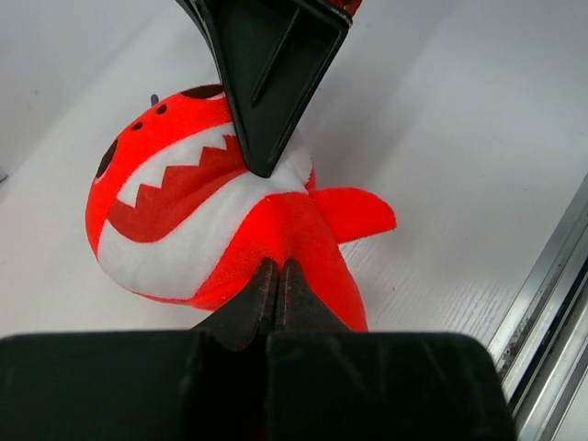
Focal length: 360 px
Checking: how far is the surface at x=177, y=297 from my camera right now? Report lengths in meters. ~0.170 m.
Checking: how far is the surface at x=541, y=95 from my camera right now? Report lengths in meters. ~0.321 m.
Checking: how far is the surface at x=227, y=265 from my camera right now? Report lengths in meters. ~0.159 m.
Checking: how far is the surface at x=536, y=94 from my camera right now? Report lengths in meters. ~0.322 m.
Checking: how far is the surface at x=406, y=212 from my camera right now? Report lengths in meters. ~0.300 m.
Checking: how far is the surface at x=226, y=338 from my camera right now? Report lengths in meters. ~0.071 m.
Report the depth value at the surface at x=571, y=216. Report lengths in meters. ~0.284 m.
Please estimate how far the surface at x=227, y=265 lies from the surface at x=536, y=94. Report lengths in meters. ~0.327 m.
